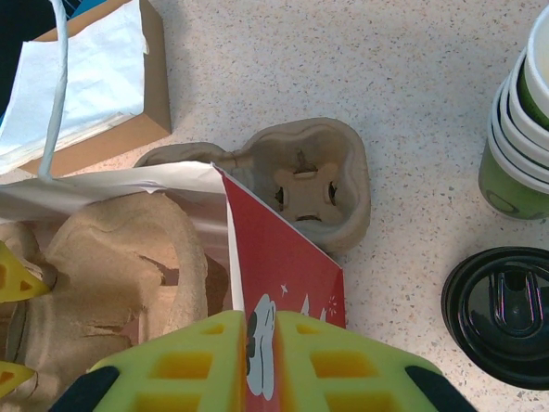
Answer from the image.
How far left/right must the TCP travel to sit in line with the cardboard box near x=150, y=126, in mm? left: 128 mm
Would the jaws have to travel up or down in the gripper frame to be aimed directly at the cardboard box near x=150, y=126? down
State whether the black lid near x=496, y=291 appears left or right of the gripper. right
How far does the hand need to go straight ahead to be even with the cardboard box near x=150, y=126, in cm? ~36.0 cm
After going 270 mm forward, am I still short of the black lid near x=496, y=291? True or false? false
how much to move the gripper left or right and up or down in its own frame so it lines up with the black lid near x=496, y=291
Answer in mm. right: 168 mm, then down: 101 mm
